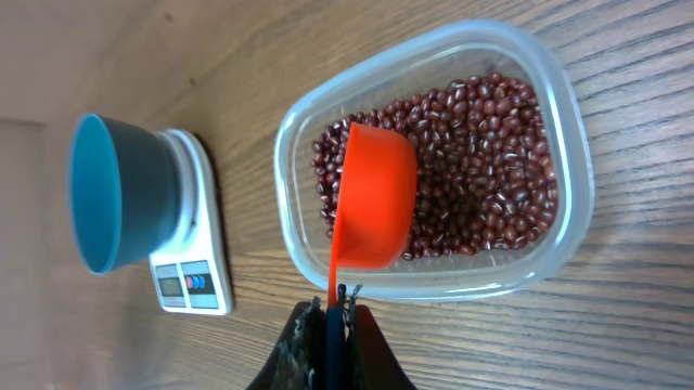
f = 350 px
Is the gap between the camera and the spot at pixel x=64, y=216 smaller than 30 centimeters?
No

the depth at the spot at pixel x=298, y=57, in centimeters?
31.1 centimeters

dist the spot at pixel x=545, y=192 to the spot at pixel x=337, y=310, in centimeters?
12.2 centimeters

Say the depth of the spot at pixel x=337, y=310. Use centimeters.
8.5 centimeters

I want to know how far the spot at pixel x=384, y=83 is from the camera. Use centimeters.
18.4 centimeters

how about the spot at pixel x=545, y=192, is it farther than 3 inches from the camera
Yes

